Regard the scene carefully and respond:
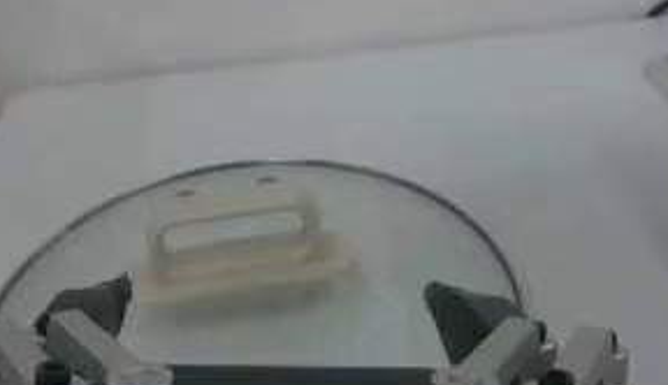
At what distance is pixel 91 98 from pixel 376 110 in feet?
0.80

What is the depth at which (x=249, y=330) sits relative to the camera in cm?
39.5

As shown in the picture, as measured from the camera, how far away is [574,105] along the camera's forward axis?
0.56 m

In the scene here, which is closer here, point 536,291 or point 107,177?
point 536,291

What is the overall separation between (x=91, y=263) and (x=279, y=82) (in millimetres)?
250

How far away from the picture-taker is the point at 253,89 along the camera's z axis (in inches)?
24.49

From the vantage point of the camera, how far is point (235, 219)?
372 millimetres

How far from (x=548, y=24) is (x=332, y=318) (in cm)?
40.4

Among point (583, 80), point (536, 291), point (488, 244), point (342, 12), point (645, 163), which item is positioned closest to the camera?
point (536, 291)

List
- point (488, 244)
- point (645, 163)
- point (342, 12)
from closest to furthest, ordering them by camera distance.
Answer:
1. point (488, 244)
2. point (645, 163)
3. point (342, 12)

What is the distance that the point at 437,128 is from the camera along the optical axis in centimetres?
55.2

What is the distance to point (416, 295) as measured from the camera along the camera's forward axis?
1.344ft

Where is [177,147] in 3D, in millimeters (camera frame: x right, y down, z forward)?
(-116, -34, 554)

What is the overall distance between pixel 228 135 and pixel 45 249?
163 millimetres

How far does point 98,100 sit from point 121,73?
53mm

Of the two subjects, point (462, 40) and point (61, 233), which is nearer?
point (61, 233)

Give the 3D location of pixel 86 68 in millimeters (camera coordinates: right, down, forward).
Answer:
(-223, -111, 663)

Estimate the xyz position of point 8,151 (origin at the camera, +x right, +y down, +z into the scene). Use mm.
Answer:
(-251, -31, 564)

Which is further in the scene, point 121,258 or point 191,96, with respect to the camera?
point 191,96

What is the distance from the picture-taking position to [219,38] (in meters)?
0.66

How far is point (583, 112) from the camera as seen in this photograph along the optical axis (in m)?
0.56

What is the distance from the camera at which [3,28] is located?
2.085ft
